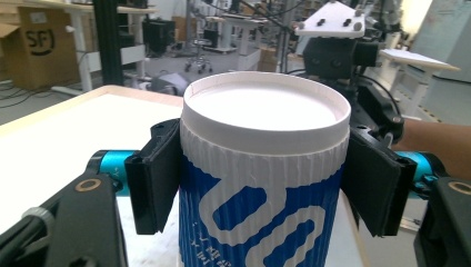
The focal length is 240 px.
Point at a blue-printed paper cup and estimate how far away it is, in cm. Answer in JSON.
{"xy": [263, 127], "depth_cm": 7.3}
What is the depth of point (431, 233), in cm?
6.5
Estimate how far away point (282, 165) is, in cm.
7.0
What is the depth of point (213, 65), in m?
3.75
